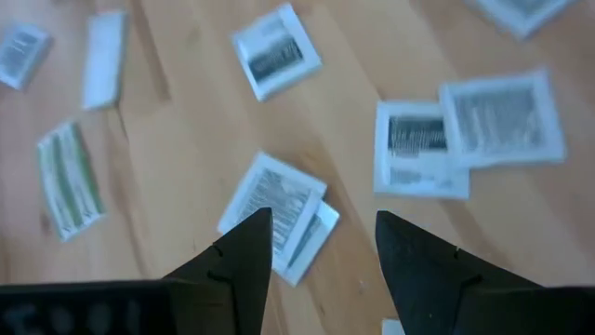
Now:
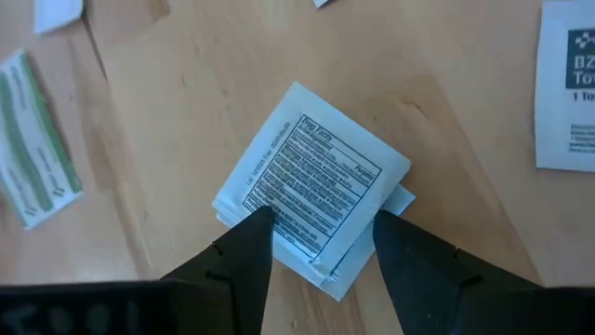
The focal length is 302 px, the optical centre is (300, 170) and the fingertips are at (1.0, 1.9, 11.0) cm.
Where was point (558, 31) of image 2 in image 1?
[384, 116]
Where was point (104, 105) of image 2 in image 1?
[124, 158]
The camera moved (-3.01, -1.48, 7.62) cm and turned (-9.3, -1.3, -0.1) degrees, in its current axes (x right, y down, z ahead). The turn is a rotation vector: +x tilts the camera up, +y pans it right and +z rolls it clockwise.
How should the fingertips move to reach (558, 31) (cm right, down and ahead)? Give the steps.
In image 1: (384, 116)
Lens distortion: small
With the camera's turn undone = (384, 116) rotated by (9.3, 1.3, 0.1) degrees = (395, 63)
Shift in x = 395 − 558 = -163 px
Pixels from centre = 395 − 300 = 95 px
Depth = (focal length × move right − pixels from centre × move ahead) ÷ shift = (302 × (-3.01) − 95 × 7.62) ÷ (-163) = (-909.02 − 723.9) ÷ (-163) = -1632.92 ÷ (-163) = 10.0 cm
Right of the camera ≈ 8.7 cm
Down from the camera ≈ -4.7 cm
From the fingertips = (right, down, depth) − fingertips = (8.7, -4.7, 10.0) − (1.0, 1.9, 11.0) = (7.7, -6.6, -1.0) cm
Between the fingers? no
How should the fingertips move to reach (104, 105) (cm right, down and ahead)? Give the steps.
In image 1: (124, 158)
Lens distortion: small
With the camera's turn undone = (124, 158) rotated by (9.3, 1.3, 0.1) degrees = (130, 108)
Shift in x = 130 − 104 = 26 px
Pixels from centre = 130 − 300 = -170 px
Depth = (focal length × move right − pixels from centre × move ahead) ÷ shift = (302 × (-3.01) − (-170) × 7.62) ÷ 26 = (-909.02 − (-1295.4)) ÷ 26 = 386.38 ÷ 26 = 14.9 cm
Right of the camera = (x − centre x) × depth ÷ focal length = (104 − 300) × 14.9 ÷ 302 = -9.7 cm
Down from the camera = (y − centre y) × depth ÷ focal length = (105 − 170) × 14.9 ÷ 302 = -3.2 cm
From the fingertips = (right, down, depth) − fingertips = (-9.7, -3.2, 14.9) − (1.0, 1.9, 11.0) = (-10.7, -5.1, 3.9) cm
Between the fingers? no
